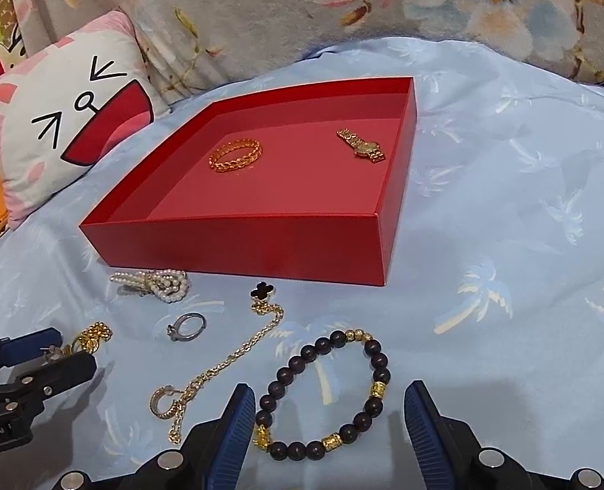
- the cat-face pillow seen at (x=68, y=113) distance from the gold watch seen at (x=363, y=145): 0.525 metres
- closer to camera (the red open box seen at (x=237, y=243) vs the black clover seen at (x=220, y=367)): the black clover
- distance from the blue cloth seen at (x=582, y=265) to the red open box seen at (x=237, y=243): 0.211 metres
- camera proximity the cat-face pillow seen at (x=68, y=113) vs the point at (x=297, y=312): the point at (x=297, y=312)
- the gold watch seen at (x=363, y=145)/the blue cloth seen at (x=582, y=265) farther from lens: the gold watch
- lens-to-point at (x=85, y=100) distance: 0.501 metres
